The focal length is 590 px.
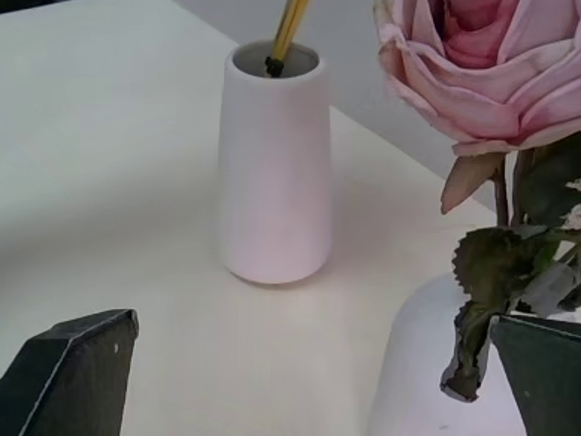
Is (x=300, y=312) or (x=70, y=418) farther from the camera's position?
(x=300, y=312)

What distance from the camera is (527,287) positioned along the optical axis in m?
0.147

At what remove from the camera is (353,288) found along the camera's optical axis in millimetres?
395

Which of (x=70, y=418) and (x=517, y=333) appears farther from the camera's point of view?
(x=517, y=333)

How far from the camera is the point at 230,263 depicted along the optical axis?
0.374 meters

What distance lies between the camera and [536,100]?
120 mm

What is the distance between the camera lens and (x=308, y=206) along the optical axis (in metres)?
0.351

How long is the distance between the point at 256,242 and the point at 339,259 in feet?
0.271

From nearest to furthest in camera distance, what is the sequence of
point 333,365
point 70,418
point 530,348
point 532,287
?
point 70,418 < point 530,348 < point 532,287 < point 333,365

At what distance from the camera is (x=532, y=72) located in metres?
0.118

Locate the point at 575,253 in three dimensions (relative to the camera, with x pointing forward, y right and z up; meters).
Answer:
(0.151, 0.072, -0.009)

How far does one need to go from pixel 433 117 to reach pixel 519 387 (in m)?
0.059

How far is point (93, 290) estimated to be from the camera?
0.380 meters

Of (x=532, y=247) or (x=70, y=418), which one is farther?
(x=532, y=247)

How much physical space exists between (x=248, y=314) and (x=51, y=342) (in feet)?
0.996

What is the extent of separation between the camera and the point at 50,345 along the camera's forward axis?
0.073 m

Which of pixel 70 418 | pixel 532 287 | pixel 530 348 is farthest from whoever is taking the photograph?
pixel 532 287

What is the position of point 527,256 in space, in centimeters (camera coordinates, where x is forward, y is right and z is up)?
(14.8, 5.9, -1.0)

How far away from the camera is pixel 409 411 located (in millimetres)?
230

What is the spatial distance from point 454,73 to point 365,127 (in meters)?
0.422

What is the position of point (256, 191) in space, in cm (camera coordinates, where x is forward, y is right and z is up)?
(33.7, -2.0, 1.4)

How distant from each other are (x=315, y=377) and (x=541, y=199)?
0.711 ft

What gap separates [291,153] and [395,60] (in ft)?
0.637
